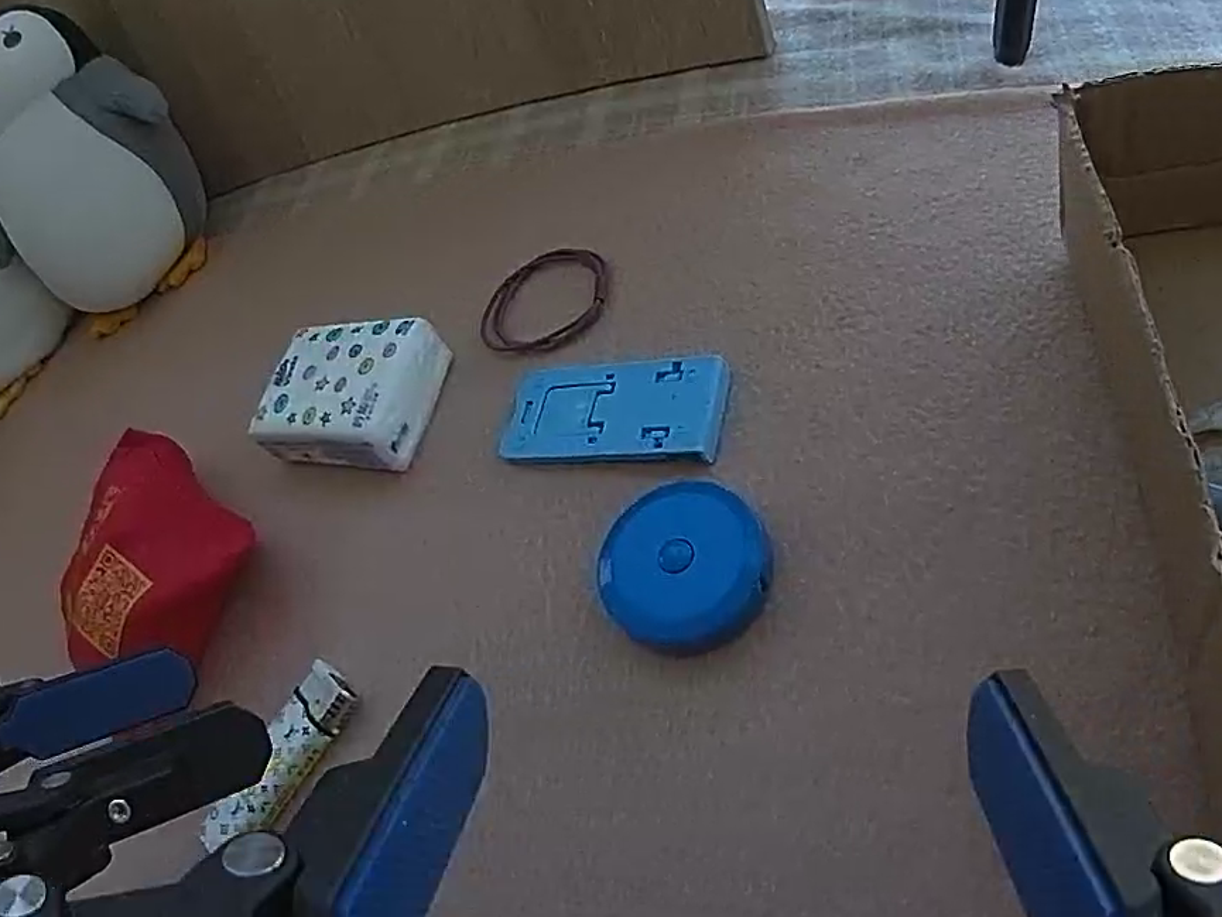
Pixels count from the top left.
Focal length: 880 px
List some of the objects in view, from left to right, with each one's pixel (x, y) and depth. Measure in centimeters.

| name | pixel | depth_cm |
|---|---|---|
| red pouch | [156, 561] | 27.1 |
| white tissue pack | [360, 393] | 29.7 |
| blue plastic case | [671, 407] | 27.6 |
| blue round tape measure | [685, 567] | 23.9 |

